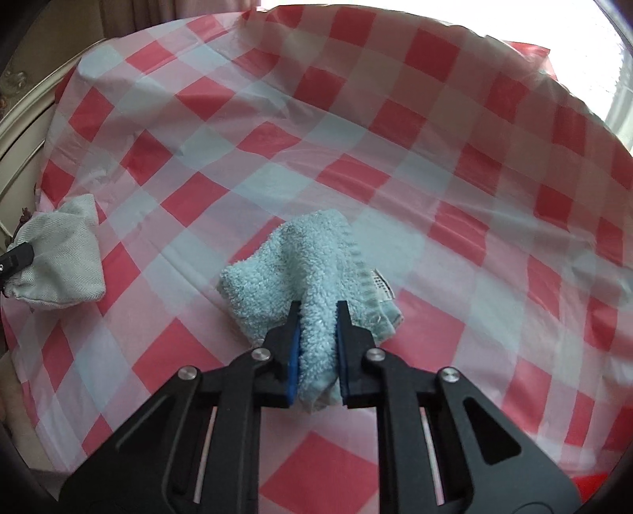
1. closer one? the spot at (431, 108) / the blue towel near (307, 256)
the blue towel near (307, 256)
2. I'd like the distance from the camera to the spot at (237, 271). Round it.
approximately 13 cm
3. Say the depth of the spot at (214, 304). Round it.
approximately 15 cm
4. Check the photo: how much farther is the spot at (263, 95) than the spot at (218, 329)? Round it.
approximately 13 cm
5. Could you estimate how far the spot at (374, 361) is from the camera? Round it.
approximately 7 cm
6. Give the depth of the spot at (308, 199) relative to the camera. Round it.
approximately 20 cm
